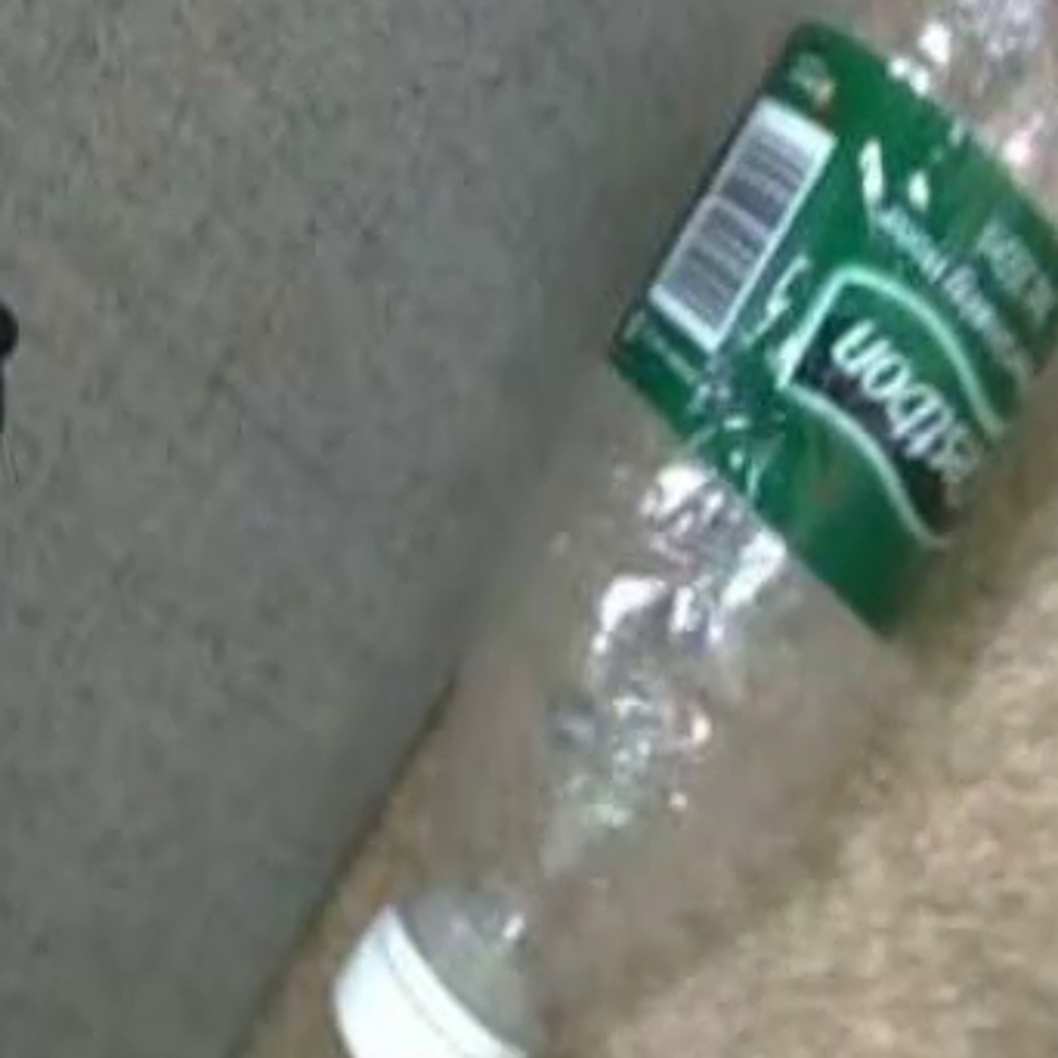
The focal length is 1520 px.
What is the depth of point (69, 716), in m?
0.237
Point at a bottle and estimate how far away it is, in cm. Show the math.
Location: (904, 227)
Opposite edges: (563, 433), (906, 604)
Apparent size = √((906 - 563)² + (604 - 433)²) = 383 px
Real size ≈ 5.8 cm
Distance = focal length × real size / apparent size = 1520 × 5.8 / 383 = 23.0 cm
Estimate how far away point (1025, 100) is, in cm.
22.8
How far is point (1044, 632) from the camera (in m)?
0.255
